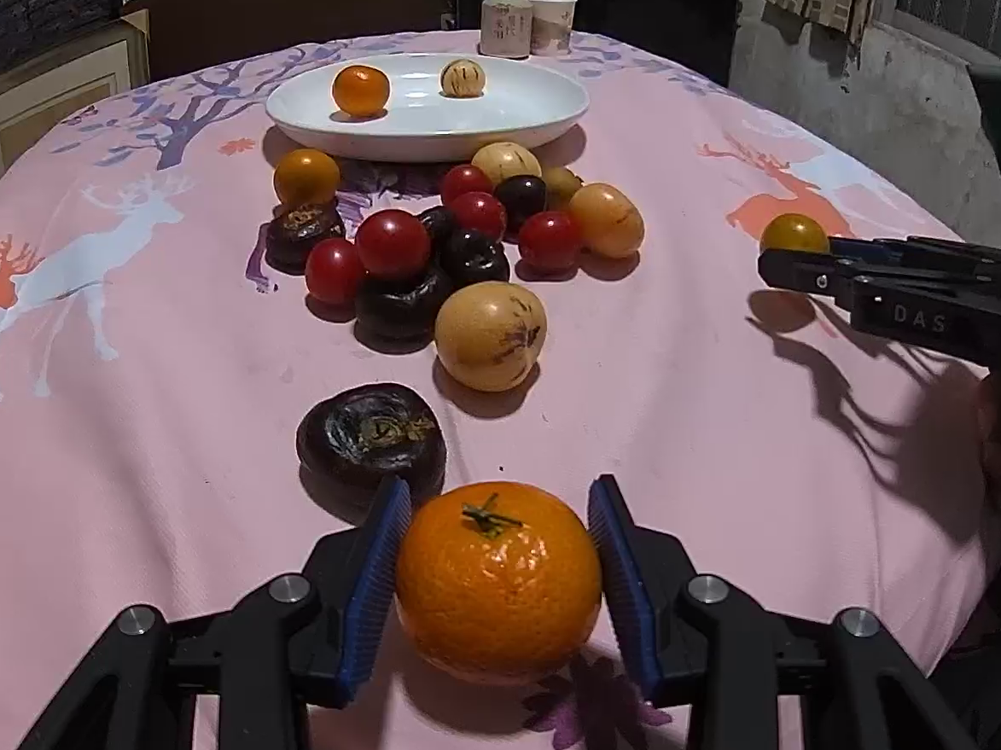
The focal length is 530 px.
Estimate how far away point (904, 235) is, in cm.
32.7
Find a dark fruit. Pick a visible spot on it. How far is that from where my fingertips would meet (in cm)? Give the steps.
Where the fingertips would meet: pixel (495, 498), depth ≈ 13.1 cm
Dark fruit: pixel (370, 439), depth ≈ 15.5 cm
Ahead = object depth − fingertip depth = 15.5 − 13.1 = 2.4 cm
Right of the fingertips ≈ -3.8 cm
Down from the fingertips ≈ -1.1 cm
Distance = √(ahead² + right² + down²) = √(2.4² + (-3.8)² + (-1.1)²) = 4.6 cm
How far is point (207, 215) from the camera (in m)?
0.29
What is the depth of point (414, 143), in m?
0.29
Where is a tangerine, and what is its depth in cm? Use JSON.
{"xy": [498, 580], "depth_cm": 9.0}
